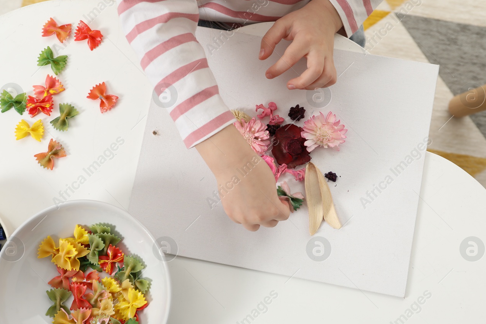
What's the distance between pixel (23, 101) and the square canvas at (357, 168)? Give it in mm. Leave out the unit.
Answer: 415
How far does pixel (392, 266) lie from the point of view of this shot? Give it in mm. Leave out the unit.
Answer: 583
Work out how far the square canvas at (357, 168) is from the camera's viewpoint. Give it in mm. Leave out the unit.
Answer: 609
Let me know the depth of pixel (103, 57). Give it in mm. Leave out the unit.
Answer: 637
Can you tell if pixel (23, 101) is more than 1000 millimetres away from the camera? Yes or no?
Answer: No.
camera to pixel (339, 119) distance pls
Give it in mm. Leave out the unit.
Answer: 620
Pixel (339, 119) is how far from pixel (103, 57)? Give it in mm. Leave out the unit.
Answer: 305
